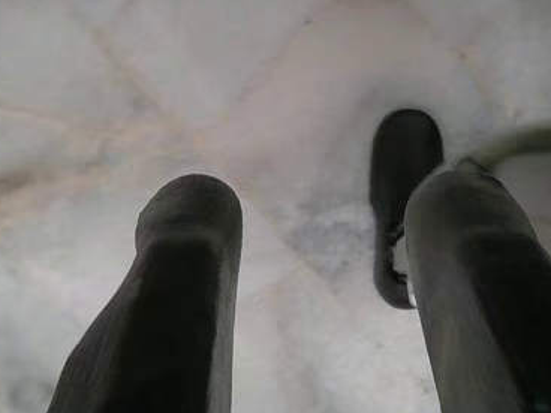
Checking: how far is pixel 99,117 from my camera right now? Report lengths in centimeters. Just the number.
60.2
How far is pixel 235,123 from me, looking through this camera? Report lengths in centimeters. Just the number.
59.4
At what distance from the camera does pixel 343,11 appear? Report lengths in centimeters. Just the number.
56.7
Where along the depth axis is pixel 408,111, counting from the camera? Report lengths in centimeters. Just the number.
57.8
